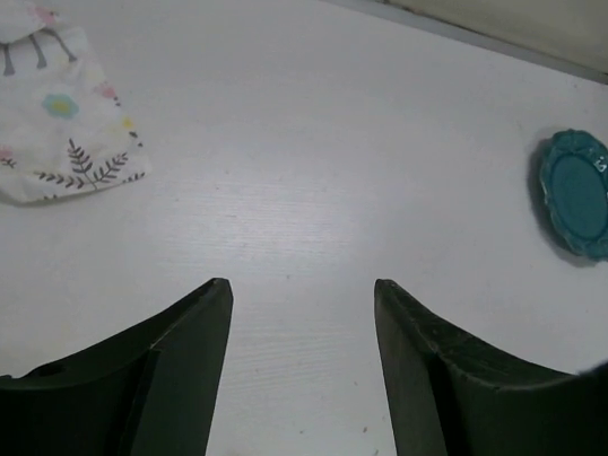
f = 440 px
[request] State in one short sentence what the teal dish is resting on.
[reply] The teal dish is resting on the white surface.
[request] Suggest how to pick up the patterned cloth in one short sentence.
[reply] Pinch a corner or a fold of the cloth between the fingers and lift it gently.
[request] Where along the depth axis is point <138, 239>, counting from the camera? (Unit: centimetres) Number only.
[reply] 38.9
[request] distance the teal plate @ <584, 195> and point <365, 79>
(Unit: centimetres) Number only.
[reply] 39.9
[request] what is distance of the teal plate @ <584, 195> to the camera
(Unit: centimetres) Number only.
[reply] 66.0
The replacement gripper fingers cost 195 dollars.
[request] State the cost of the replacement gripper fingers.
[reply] 195 dollars
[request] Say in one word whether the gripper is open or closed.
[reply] Open
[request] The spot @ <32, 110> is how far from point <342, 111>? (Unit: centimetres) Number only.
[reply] 30.5
